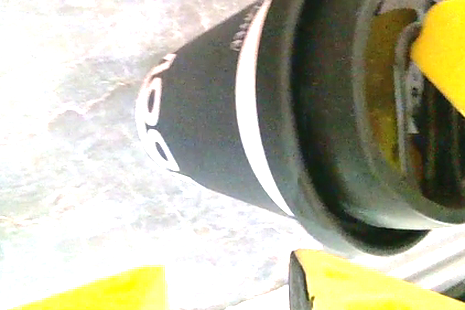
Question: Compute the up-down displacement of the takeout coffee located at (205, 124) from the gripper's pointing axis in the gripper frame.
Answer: up by 1.1cm

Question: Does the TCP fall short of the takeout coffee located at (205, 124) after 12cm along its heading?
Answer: no

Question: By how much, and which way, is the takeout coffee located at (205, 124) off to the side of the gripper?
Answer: left by 0.7cm

